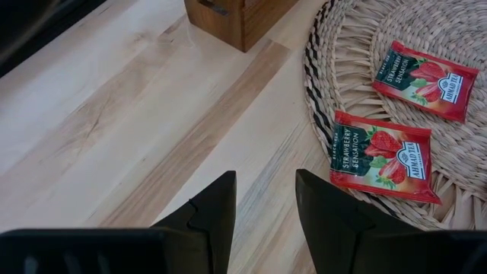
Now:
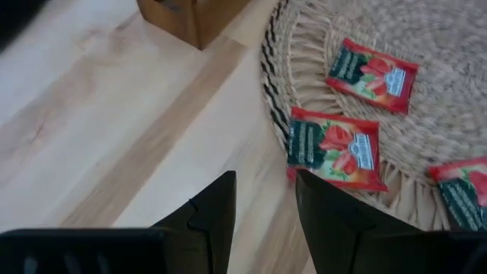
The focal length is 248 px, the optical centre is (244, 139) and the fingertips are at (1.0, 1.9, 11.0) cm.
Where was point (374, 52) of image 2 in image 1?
[426, 56]
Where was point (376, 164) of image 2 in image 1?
[427, 174]
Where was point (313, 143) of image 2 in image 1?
[358, 149]
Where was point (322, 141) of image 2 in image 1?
[367, 148]
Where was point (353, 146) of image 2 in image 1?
[401, 154]
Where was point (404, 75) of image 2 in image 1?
[461, 81]
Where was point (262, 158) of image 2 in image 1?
[304, 162]
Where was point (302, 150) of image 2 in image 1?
[346, 155]
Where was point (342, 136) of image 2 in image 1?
[390, 143]
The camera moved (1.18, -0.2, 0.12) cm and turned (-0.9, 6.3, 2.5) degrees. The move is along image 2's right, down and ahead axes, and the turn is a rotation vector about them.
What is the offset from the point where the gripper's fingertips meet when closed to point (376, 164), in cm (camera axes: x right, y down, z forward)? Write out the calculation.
Same point in image 1: (427, 174)
Lens distortion: small, but the point shifts too little to triangulate reliably
Depth by eye ≈ 18.6 cm
Right of the camera = (x - centre x) · depth / focal length = (376 - 244) · 18.6 / 248 = 9.9 cm
Down from the camera = (y - centre y) · depth / focal length = (164 - 139) · 18.6 / 248 = 1.9 cm
From the fingertips = (right, down, depth) - fingertips = (9.9, 1.9, 18.6) - (1.0, 1.9, 11.0) = (8.9, 0.0, 7.6) cm
If I closed now, would that point be between the fingertips? no
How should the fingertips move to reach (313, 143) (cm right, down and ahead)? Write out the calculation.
Same point in image 1: (358, 149)
Lens distortion: small
Corrected for the turn = (358, 149) rotated by (0.9, -6.3, -2.5) degrees = (327, 141)
Disparity in x = 327 - 313 = 14 px
Pixels from centre = 327 - 244 = 83 px
Depth = (focal length · move right - pixels from centre · move ahead) / disparity = (248 · 1.18 - 83 · 0.12) / 14 = (292.64 - 9.96) / 14 = 282.68 / 14 = 20.2 cm
Right of the camera = (x - centre x) · depth / focal length = (313 - 244) · 20.2 / 248 = 5.6 cm
Down from the camera = (y - centre y) · depth / focal length = (143 - 139) · 20.2 / 248 = 0.3 cm
From the fingertips = (right, down, depth) - fingertips = (5.6, 0.3, 20.2) - (1.0, 1.9, 11.0) = (4.6, -1.6, 9.2) cm
If I closed now, would that point be between the fingertips? no
